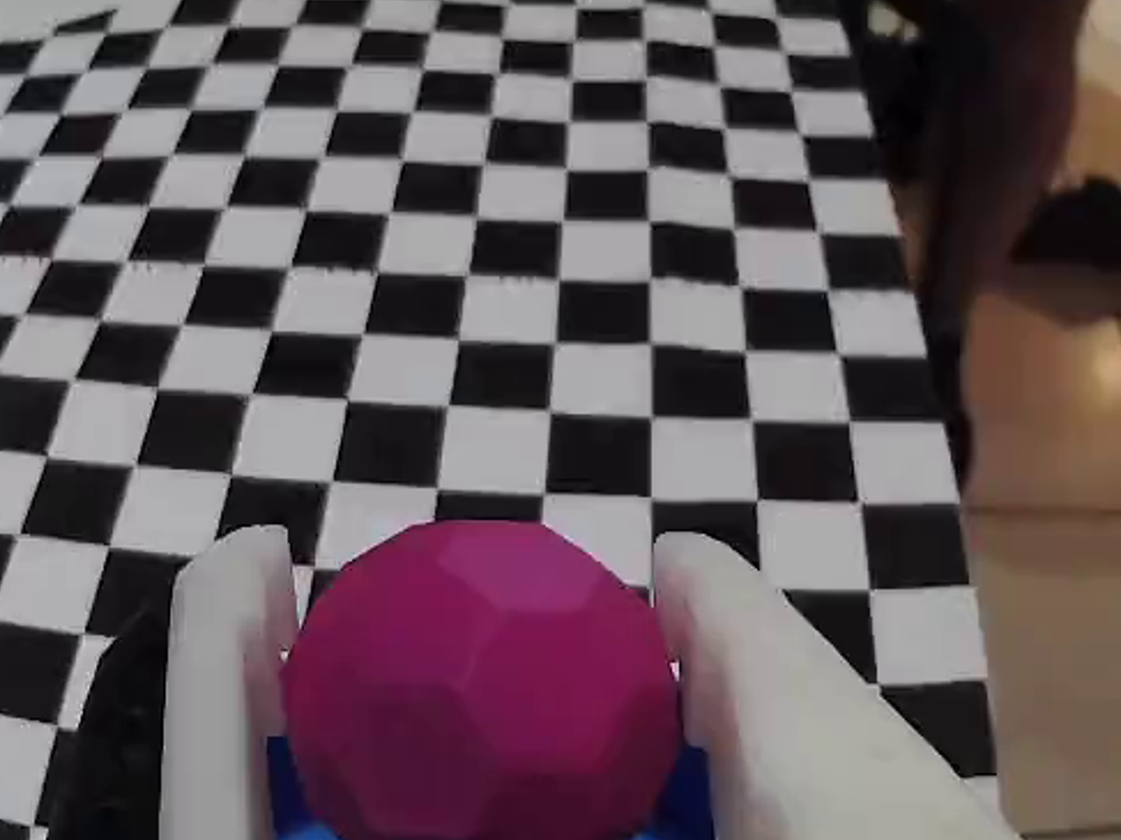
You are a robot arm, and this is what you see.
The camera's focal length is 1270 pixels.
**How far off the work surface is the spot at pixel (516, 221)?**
Approx. 0.000 m.

